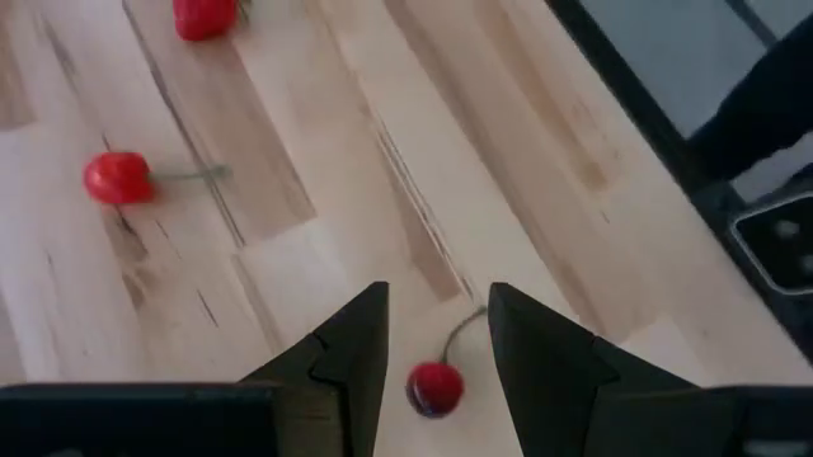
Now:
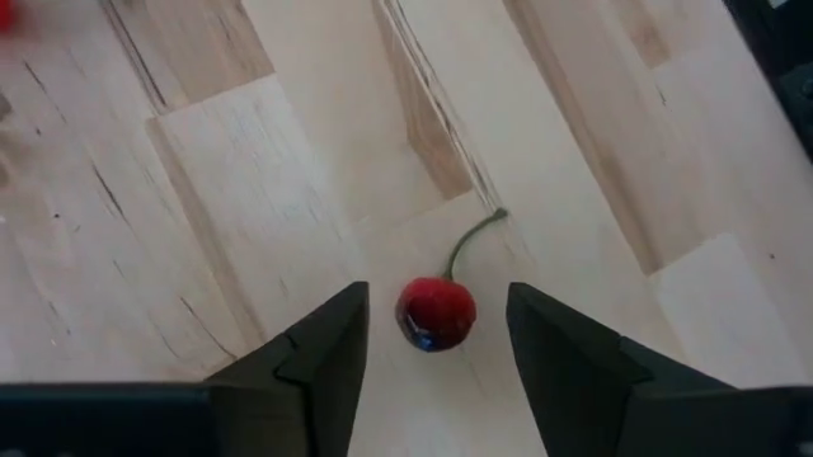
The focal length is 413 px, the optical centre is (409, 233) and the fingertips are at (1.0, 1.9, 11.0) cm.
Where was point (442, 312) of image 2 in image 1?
[439, 387]
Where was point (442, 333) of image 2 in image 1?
[440, 402]
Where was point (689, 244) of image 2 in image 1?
[633, 325]
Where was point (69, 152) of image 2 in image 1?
[182, 280]
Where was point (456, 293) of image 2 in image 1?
[449, 373]
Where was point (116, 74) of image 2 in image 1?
[212, 224]
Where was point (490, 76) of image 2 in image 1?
[471, 210]
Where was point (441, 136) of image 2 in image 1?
[436, 255]
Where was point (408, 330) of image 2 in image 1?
[415, 403]
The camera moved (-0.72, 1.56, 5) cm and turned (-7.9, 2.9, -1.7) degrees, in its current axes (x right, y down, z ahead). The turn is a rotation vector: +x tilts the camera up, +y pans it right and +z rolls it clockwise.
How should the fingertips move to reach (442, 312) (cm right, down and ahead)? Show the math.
Same point in image 1: (439, 387)
Lens distortion: small
With the camera's turn undone = (439, 387) rotated by (7.9, -2.9, 1.7) degrees = (414, 325)
Disparity in x = 414 - 442 = -28 px
Pixels from centre = 414 - 409 = 5 px
Depth = (focal length * move right - pixels from centre * move ahead) / disparity = (413 * (-0.72) - 5 * 5) / (-28) = (-297.36 - 25) / (-28) = -322.36 / (-28) = 11.5 cm
Right of the camera = (x - centre x) * depth / focal length = (442 - 409) * 11.5 / 413 = 0.9 cm
Down from the camera = (y - centre y) * depth / focal length = (312 - 233) * 11.5 / 413 = 2.2 cm
Offset = (right, down, depth) - fingertips = (0.9, 2.2, 11.5) - (1.0, 1.9, 11.0) = (-0.1, 0.3, 0.5) cm
Between the fingers? yes
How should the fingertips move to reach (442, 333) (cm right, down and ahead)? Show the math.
Same point in image 1: (440, 402)
Lens distortion: small
With the camera's turn undone = (440, 402) rotated by (7.9, -2.9, 1.7) degrees = (414, 339)
Disparity in x = 414 - 442 = -28 px
Pixels from centre = 414 - 409 = 5 px
Depth = (focal length * move right - pixels from centre * move ahead) / disparity = (413 * (-0.72) - 5 * 5) / (-28) = (-297.36 - 25) / (-28) = -322.36 / (-28) = 11.5 cm
Right of the camera = (x - centre x) * depth / focal length = (442 - 409) * 11.5 / 413 = 0.9 cm
Down from the camera = (y - centre y) * depth / focal length = (333 - 233) * 11.5 / 413 = 2.8 cm
Offset = (right, down, depth) - fingertips = (0.9, 2.8, 11.5) - (1.0, 1.9, 11.0) = (-0.1, 0.9, 0.5) cm
Between the fingers? maybe
